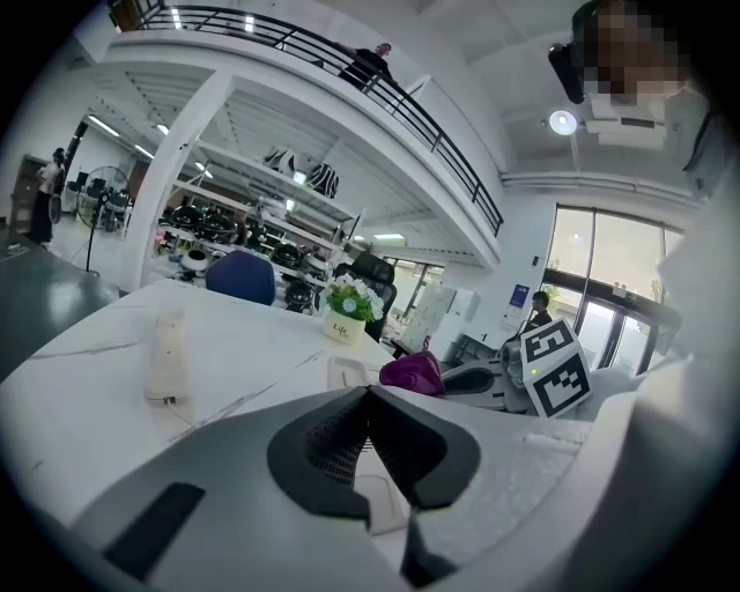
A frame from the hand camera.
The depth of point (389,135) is 155.0 centimetres.
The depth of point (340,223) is 228.7 centimetres.
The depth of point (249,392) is 19.2 centimetres.
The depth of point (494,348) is 289.1 centimetres.
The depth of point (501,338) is 285.5 centimetres.
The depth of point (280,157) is 133.5 centimetres.
